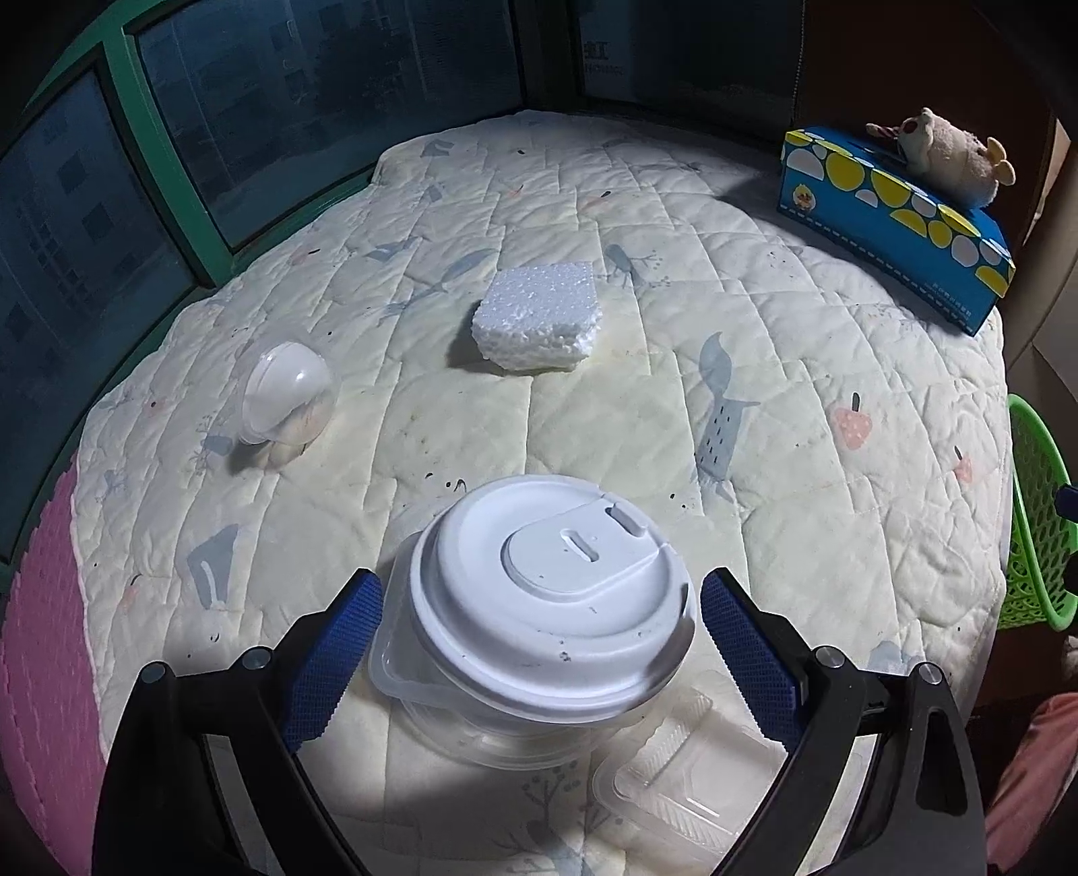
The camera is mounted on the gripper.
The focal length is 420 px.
The true width of the foam block at (535, 326) is 7 cm.
Measured from the camera, the lidded cup at (553, 593) is 11 cm away.
In the real scene, the foam block at (535, 326) and the lidded cup at (553, 593) are separated by 13 cm, point to point.
